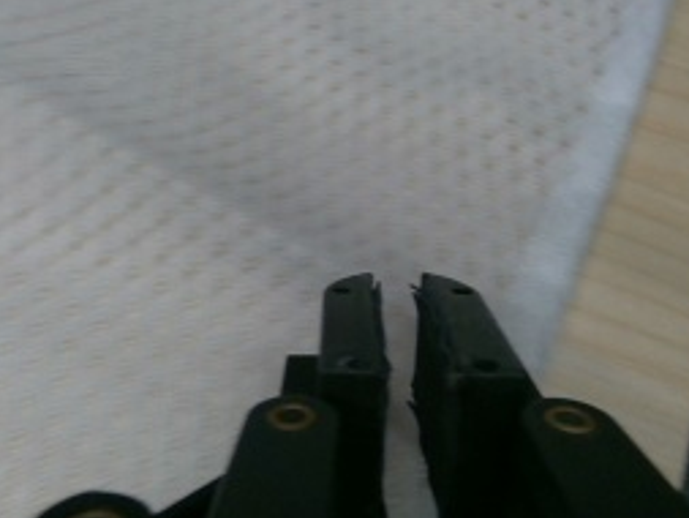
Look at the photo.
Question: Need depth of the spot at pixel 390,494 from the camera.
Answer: The spot at pixel 390,494 sits about 9.4cm away.

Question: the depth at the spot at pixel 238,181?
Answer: Somewhere near 14.1cm.

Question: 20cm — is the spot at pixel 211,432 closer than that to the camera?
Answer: yes

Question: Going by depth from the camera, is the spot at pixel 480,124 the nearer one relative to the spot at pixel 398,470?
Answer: no

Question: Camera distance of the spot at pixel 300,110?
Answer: The depth is 15.2cm.

